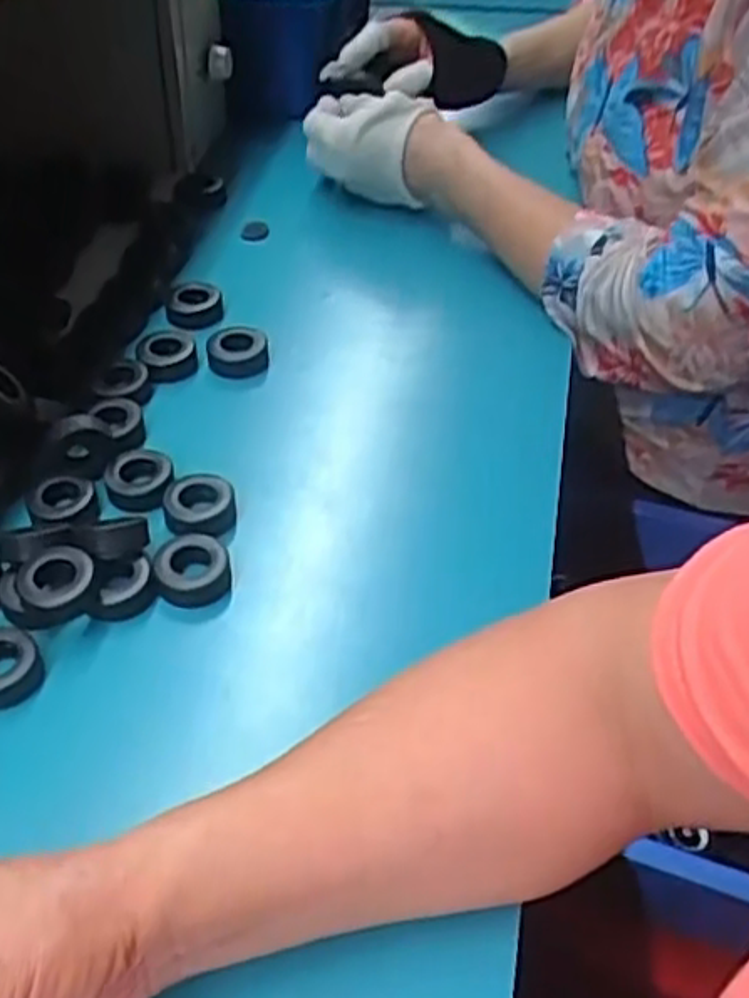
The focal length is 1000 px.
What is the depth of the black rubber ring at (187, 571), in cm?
48.8
